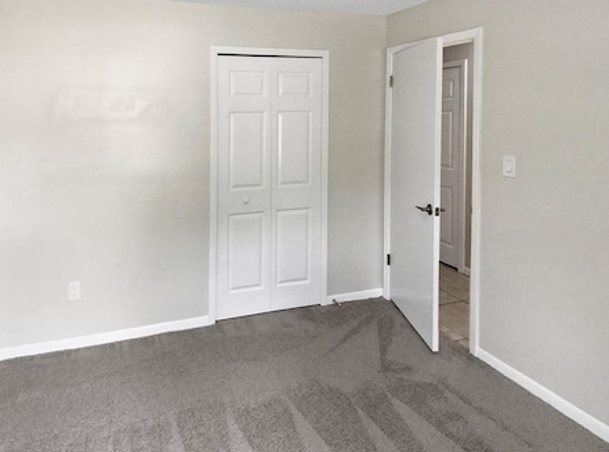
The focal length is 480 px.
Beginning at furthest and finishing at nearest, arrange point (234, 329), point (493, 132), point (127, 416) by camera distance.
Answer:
point (234, 329) > point (493, 132) > point (127, 416)

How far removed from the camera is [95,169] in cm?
315

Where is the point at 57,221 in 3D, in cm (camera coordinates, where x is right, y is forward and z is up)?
(-162, 310, 3)

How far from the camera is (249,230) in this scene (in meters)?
3.69

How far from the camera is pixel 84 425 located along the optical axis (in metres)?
2.40

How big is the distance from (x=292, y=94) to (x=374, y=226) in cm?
130

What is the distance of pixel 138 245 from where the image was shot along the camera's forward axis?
10.9ft

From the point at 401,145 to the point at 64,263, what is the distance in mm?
2531

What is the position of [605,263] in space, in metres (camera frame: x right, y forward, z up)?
(1.41, 2.35, -0.17)

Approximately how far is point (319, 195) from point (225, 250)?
0.87 meters

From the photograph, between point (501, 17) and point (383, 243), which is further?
point (383, 243)

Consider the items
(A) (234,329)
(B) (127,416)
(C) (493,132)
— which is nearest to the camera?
(B) (127,416)

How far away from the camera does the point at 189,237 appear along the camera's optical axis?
137 inches

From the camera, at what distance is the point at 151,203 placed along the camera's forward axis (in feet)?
10.9

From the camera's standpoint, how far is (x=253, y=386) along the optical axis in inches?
110

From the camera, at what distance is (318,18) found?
3668mm

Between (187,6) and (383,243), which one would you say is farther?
(383,243)

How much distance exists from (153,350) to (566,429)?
2415mm

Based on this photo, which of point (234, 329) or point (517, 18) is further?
point (234, 329)

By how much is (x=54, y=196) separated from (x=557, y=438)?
313 centimetres

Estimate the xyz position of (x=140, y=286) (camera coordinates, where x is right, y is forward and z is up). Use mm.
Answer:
(-1161, 3378, -427)

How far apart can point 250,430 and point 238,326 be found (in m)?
1.27

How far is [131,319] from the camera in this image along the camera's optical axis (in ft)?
11.1
